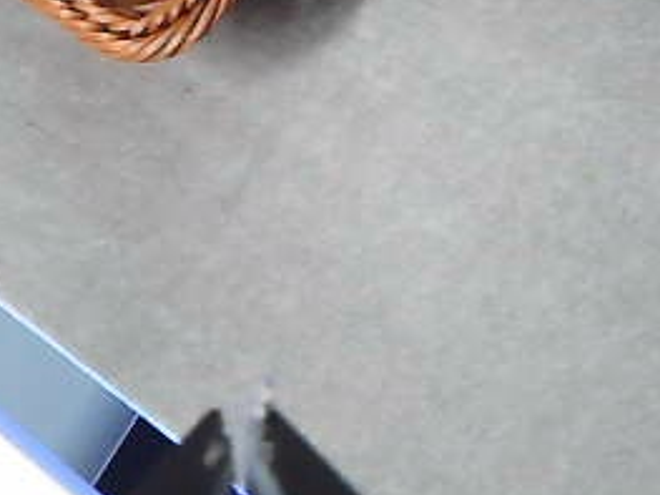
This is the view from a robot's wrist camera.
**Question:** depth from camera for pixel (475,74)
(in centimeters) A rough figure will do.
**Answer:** 38

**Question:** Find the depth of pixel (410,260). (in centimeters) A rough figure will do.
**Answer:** 38

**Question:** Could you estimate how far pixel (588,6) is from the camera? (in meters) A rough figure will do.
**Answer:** 0.38

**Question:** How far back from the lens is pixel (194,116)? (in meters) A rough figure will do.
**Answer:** 0.41

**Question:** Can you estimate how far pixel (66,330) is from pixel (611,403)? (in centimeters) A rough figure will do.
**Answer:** 19

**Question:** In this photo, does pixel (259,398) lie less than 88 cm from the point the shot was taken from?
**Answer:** Yes.

